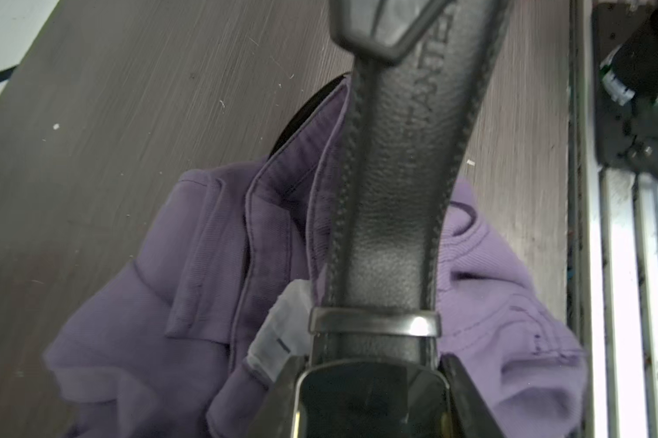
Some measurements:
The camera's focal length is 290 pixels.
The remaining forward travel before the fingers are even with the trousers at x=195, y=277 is 11.1 centimeters.
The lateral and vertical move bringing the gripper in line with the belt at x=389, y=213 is 0.6 centimeters right and 5.0 centimeters up.
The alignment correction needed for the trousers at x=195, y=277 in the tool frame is 12.8 centimeters left and 5.2 centimeters down.
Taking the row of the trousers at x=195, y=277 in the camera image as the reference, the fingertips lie below it.
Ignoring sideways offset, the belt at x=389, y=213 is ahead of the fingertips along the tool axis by 1.1 centimeters.
